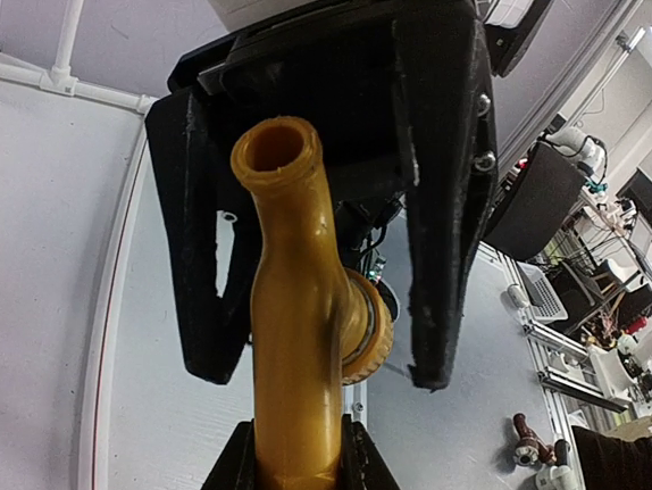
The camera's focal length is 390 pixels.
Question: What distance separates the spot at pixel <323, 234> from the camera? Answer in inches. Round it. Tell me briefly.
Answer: The camera is 3 inches from the spot at pixel <323, 234>.

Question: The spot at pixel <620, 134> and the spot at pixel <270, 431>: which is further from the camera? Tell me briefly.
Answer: The spot at pixel <620, 134> is the farther one.

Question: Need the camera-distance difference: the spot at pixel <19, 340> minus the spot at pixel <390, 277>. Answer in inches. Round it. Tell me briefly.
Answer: Just about -14 inches.

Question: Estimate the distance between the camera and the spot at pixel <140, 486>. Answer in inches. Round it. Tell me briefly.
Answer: Maybe 10 inches.

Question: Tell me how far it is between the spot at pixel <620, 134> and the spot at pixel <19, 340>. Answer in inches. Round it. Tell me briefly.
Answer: Straight line: 214 inches.

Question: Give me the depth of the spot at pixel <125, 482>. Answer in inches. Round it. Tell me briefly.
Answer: Its depth is about 10 inches.

